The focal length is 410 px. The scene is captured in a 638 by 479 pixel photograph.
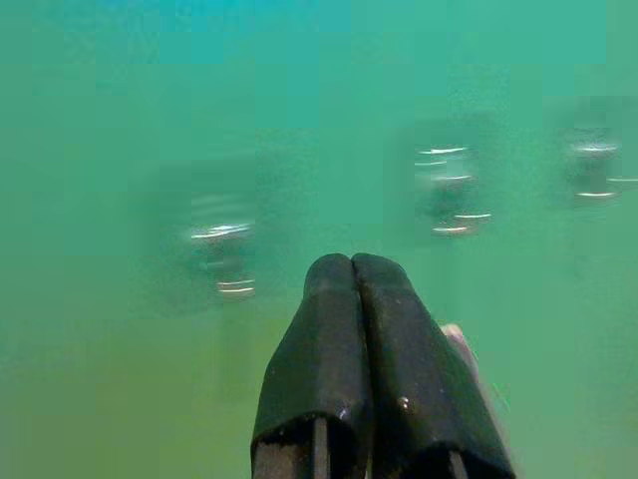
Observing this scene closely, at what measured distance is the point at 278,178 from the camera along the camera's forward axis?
159 millimetres

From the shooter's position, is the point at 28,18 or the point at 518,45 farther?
the point at 518,45

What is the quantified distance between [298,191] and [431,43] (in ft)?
0.258

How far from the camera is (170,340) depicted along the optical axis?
0.166 metres

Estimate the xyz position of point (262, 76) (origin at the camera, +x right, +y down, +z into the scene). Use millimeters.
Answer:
(-21, -58, 145)

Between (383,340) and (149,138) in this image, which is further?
(149,138)

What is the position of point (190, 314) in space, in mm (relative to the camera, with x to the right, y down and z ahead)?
(-54, 31, 165)

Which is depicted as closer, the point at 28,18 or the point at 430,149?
the point at 28,18

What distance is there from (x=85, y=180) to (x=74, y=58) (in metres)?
0.038

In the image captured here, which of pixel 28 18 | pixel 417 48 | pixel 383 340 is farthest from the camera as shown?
pixel 417 48

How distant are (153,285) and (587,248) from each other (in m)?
0.226

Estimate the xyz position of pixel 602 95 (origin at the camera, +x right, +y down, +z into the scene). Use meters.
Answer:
(0.135, -0.069, 0.195)

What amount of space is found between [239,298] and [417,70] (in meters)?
0.118

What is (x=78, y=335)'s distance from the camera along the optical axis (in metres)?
0.153

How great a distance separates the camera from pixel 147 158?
14.2cm

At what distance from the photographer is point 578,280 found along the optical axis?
0.232m

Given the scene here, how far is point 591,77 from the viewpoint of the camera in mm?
189

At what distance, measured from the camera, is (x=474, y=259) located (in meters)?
0.203

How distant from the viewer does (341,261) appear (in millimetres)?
92

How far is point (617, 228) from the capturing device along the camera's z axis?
0.229 m

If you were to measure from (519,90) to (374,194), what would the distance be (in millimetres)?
81

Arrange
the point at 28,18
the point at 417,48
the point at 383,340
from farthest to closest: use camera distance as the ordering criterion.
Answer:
the point at 417,48 > the point at 28,18 > the point at 383,340
